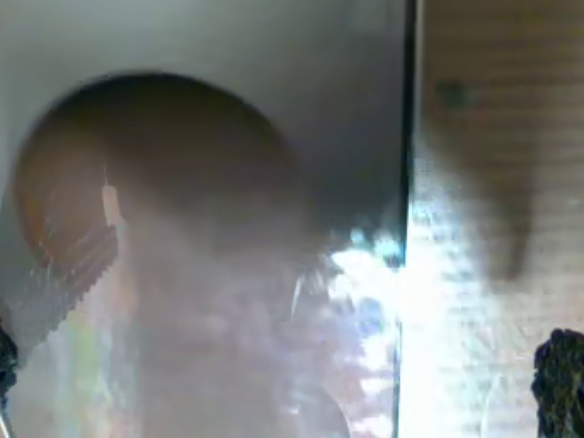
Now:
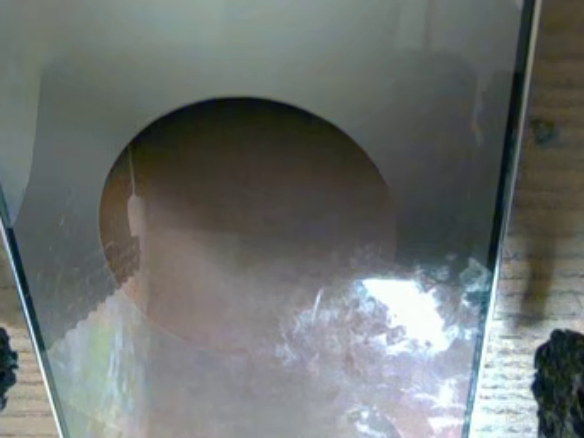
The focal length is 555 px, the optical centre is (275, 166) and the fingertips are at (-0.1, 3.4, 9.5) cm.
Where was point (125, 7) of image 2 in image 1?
out of view
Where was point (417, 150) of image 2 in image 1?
[326, 121]
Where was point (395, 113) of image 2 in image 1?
[300, 83]
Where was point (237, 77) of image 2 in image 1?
[137, 52]
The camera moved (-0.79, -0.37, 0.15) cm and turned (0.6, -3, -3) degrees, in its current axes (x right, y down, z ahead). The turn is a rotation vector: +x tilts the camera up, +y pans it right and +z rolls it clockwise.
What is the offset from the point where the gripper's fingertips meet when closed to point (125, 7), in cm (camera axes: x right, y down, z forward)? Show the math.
In image 1: out of view, so can't triangulate
Depth by eye ≈ 7.5 cm
Right of the camera = (x - centre x) * depth / focal length = (125 - 275) * 7.5 / 555 = -2.0 cm
Down from the camera = (y - centre y) * depth / focal length = (7 - 166) * 7.5 / 555 = -2.1 cm
Offset = (right, down, depth) - fingertips = (-2.0, -2.1, 7.5) - (-0.1, 3.4, 9.5) = (-1.9, -5.5, -2.0) cm
Is that point where the fingertips would close? no
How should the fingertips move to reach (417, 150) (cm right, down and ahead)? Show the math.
In image 1: (326, 121)
Lens distortion: small
Without the rotation = (326, 121) rotated by (-0.6, 3, 3) degrees = (358, 130)
Parallax in x = 358 - 417 = -59 px
Pixels from centre = 358 - 275 = 83 px
Depth = (focal length * move right - pixels from centre * move ahead) / parallax = (555 * (-0.79) - 83 * 0.15) / (-59) = (-438.45 - 12.45) / (-59) = -450.9 / (-59) = 7.6 cm
Right of the camera = (x - centre x) * depth / focal length = (417 - 275) * 7.6 / 555 = 1.9 cm
Down from the camera = (y - centre y) * depth / focal length = (150 - 166) * 7.6 / 555 = -0.2 cm
Offset = (right, down, depth) - fingertips = (1.9, -0.2, 7.6) - (-0.1, 3.4, 9.5) = (2.0, -3.6, -1.9) cm
Is that point where the fingertips would close? no
